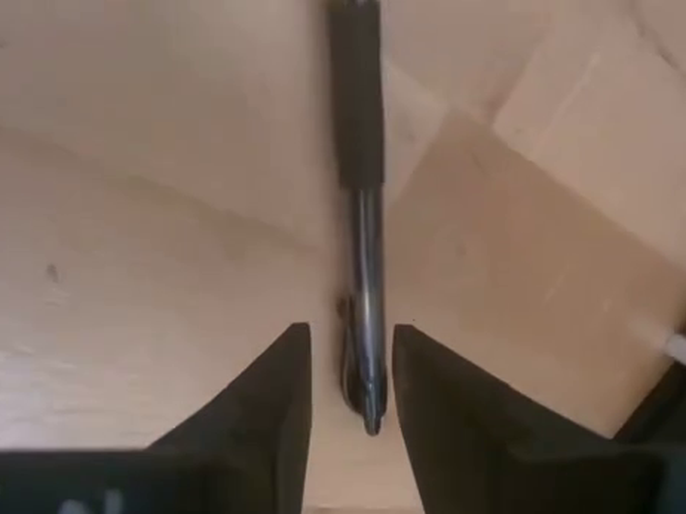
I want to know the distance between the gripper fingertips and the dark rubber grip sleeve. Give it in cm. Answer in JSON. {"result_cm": 5.7}
